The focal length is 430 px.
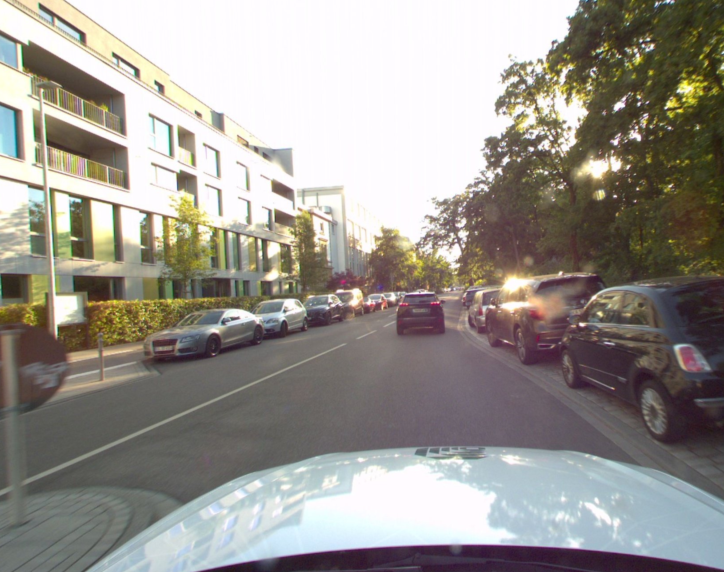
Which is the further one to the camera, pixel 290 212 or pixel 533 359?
pixel 290 212

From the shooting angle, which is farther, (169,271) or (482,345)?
(169,271)

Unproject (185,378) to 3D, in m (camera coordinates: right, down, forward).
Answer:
(-3.54, 1.92, 9.92)

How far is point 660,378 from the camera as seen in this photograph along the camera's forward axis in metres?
3.44

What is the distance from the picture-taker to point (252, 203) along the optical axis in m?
38.8

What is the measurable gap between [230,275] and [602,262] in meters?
27.0

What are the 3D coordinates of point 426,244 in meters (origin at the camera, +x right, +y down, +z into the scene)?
(11.95, -7.29, 76.61)

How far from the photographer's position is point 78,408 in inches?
319

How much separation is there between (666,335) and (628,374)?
71 centimetres

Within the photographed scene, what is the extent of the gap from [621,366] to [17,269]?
22782mm

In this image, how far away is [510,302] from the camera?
9.01 m

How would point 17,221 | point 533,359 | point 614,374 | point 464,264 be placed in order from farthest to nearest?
point 464,264
point 17,221
point 533,359
point 614,374

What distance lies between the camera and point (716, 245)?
824 centimetres

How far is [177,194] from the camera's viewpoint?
29.8 meters

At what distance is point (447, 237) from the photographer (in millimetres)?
72926

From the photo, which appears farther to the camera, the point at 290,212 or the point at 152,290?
the point at 290,212

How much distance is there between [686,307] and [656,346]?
17.6 inches

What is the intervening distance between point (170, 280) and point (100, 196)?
16.5ft

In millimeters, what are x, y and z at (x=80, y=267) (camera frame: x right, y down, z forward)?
(-12688, -863, 22946)

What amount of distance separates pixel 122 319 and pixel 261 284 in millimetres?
20783

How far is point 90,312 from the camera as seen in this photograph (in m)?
18.2

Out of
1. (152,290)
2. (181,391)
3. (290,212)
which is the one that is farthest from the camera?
(290,212)

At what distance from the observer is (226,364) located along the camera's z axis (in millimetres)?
11740
